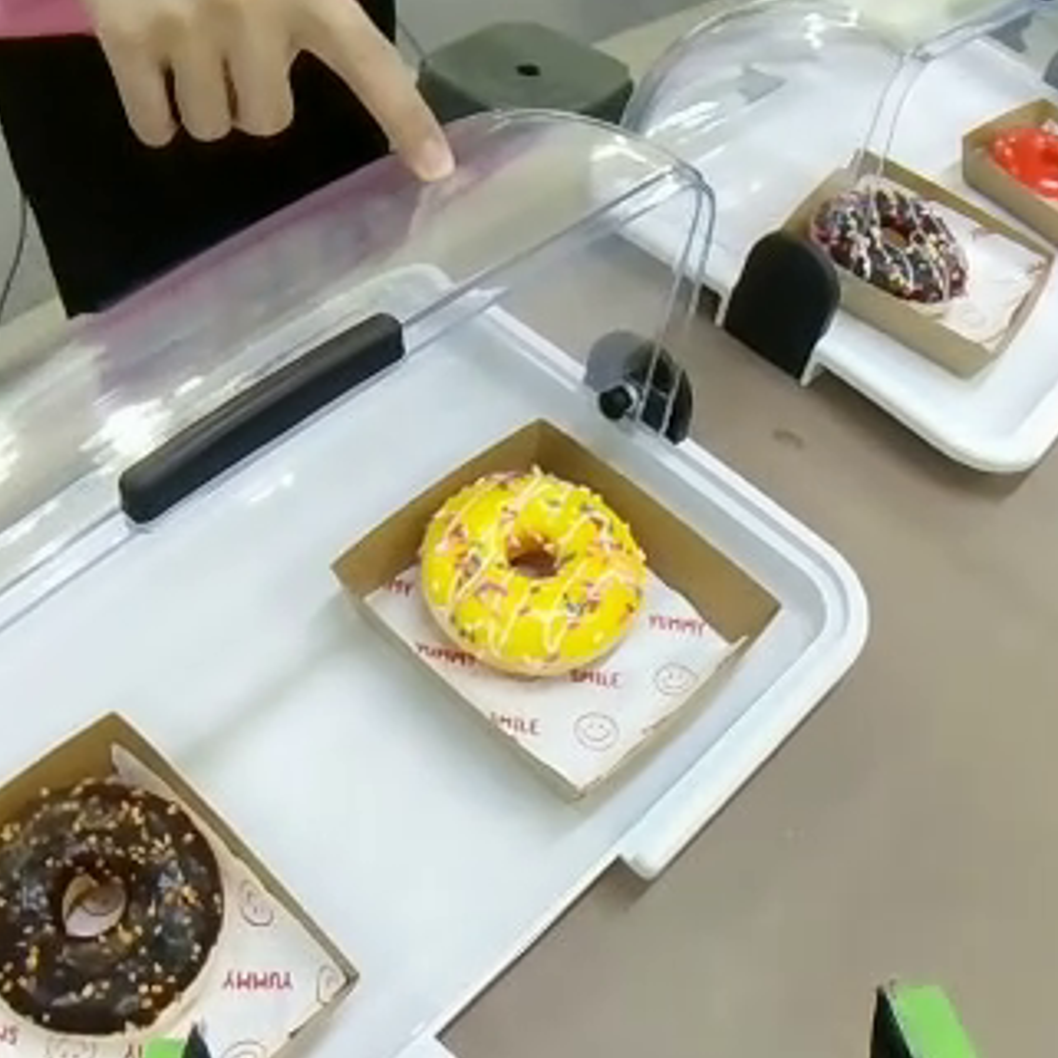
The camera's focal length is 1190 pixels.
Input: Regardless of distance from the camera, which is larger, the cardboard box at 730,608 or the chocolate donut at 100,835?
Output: the cardboard box
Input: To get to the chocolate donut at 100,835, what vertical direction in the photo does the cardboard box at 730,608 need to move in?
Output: down
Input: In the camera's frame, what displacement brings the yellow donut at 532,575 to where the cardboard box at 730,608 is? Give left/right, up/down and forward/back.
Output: right 86 mm, down 13 mm, forward 11 mm
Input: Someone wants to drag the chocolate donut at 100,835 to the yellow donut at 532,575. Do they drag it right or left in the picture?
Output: right
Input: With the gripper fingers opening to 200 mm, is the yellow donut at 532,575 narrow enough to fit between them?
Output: yes
